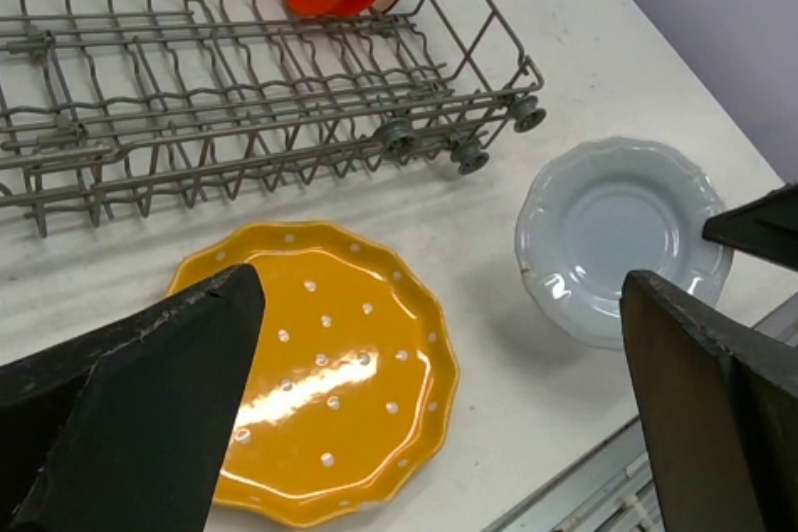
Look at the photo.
Someone sharing the camera's viewpoint is told to glance toward the grey plate near (614,207). With 12 o'clock straight ahead, should they glance nearer 9 o'clock or 3 o'clock?
Answer: 3 o'clock
If the robot shifts sideways to the camera's right, does it go toward or away from the grey plate near (614,207)?
Answer: toward
